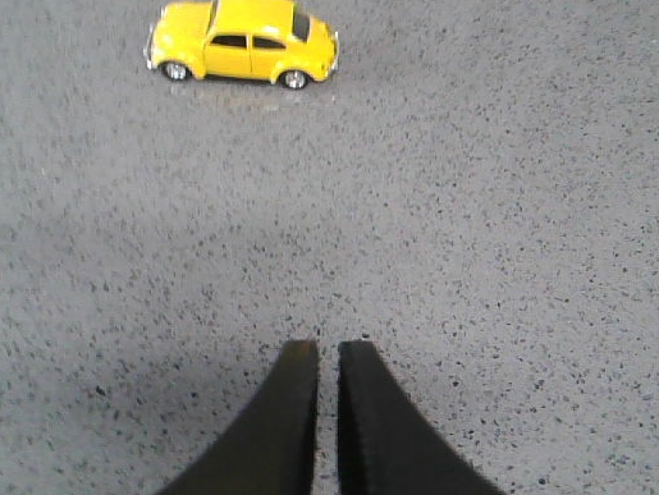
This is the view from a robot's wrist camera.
Tell me the distance from the viewpoint to point 586,109. No need to be exact.
37 centimeters

Determine the distance from point 126,113 to point 586,109. No need to be exact.
26 centimeters

How far back from the lens is point 326,125? No need to be exact.
35 centimeters

Relative to the camera, is point 616,494 farther off than point 126,113?
no

Between point 494,56 and point 128,326, what's the distance? No need to be exact.
27 centimeters

